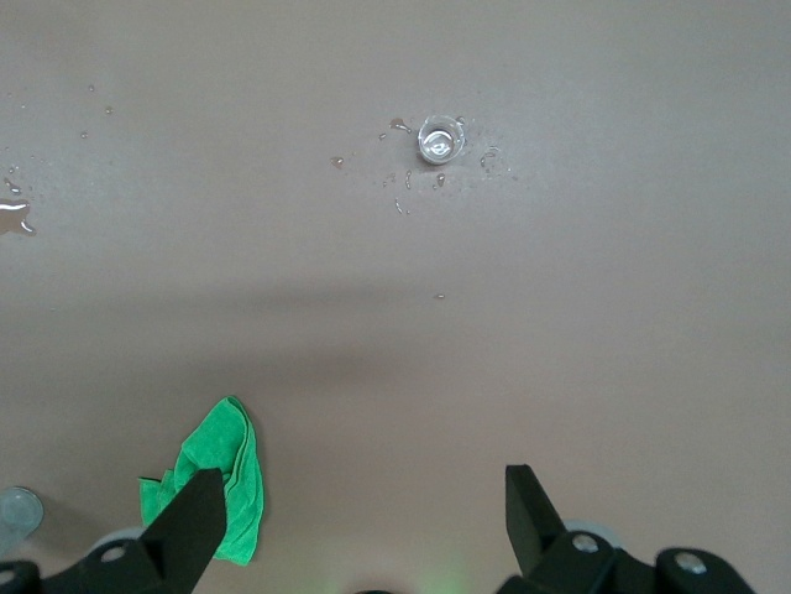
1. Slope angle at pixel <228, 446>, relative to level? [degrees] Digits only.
12
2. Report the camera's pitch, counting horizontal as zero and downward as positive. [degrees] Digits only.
80
